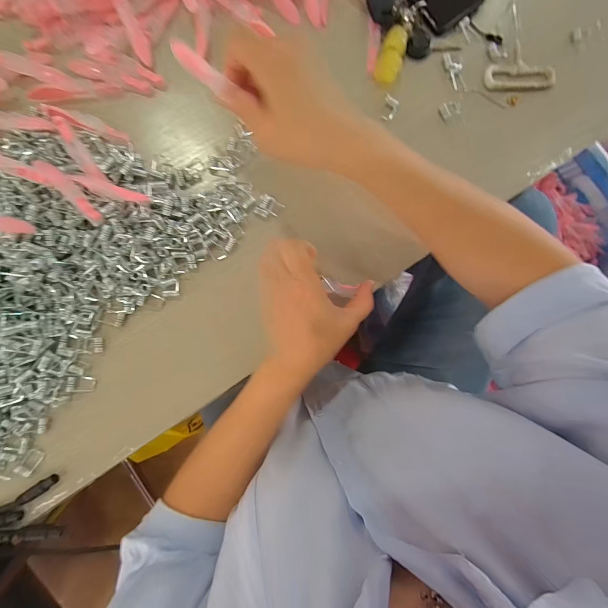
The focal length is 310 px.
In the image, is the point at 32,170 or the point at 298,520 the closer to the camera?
the point at 298,520

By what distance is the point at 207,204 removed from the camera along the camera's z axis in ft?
0.969

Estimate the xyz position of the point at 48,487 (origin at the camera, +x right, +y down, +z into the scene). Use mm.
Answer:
(-227, 162, 272)

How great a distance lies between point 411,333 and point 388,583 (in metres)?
0.304

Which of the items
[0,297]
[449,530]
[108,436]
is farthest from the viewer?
[108,436]

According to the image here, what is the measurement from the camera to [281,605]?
0.560 ft

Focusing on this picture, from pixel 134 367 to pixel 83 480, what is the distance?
0.356 ft

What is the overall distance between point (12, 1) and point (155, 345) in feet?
1.087

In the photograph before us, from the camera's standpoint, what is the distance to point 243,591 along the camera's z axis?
18.5cm

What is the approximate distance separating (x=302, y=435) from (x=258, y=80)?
28.3 cm

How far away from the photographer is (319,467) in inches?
9.56

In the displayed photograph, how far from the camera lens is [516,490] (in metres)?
0.185

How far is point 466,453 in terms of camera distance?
0.210 meters

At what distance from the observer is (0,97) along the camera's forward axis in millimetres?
278

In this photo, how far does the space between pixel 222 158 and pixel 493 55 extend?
0.321 meters

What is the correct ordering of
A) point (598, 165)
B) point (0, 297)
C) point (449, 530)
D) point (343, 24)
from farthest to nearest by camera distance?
1. point (598, 165)
2. point (343, 24)
3. point (0, 297)
4. point (449, 530)

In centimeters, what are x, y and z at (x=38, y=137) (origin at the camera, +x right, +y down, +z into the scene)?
(-23.8, -15.0, 27.5)

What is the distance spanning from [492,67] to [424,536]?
44.9 centimetres

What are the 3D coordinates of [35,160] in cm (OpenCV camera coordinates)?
(-23.6, -12.6, 27.0)

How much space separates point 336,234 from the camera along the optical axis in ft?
1.033

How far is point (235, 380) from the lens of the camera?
30.2 centimetres

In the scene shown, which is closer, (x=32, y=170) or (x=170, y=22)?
(x=32, y=170)

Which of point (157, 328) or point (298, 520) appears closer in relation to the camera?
point (298, 520)
